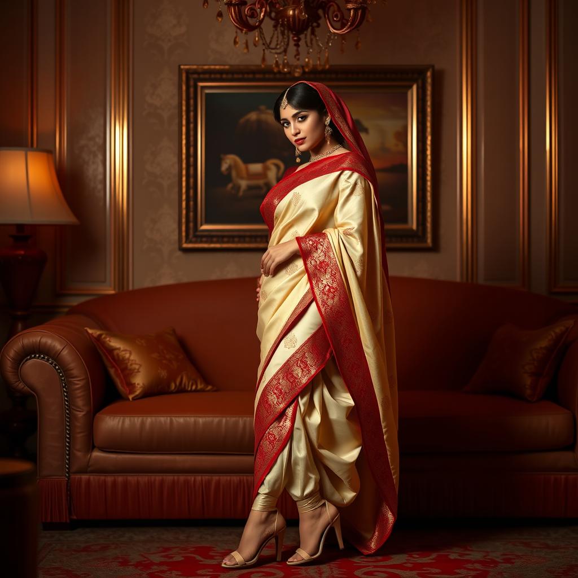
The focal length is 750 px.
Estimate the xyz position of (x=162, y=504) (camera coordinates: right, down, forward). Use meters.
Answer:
(-0.51, 0.86, 3.02)

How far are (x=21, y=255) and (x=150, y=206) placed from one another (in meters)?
0.77

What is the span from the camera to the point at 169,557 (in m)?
2.66

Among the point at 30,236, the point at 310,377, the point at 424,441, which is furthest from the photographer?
the point at 30,236

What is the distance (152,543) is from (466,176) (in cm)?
259

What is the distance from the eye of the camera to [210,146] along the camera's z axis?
13.9 feet

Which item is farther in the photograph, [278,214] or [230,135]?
[230,135]

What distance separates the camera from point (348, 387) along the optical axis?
2.52m

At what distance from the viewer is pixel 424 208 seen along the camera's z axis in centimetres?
421

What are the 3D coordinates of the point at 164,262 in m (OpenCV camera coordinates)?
(-0.70, -0.15, 4.26)

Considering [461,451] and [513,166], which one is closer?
[461,451]

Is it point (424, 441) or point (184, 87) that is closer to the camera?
point (424, 441)

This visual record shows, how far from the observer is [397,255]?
14.0ft

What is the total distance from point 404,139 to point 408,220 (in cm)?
45

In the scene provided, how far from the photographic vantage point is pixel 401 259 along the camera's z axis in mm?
4254

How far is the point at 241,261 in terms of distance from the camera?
168 inches

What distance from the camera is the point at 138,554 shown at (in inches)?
106

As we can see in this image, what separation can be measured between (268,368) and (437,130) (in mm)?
2244

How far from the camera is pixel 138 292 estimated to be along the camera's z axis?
404 cm

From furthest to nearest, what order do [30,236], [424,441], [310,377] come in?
[30,236]
[424,441]
[310,377]

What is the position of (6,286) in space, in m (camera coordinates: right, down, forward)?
(-1.47, -0.01, 3.92)

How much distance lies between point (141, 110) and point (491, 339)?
2.27m

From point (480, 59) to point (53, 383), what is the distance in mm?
2867
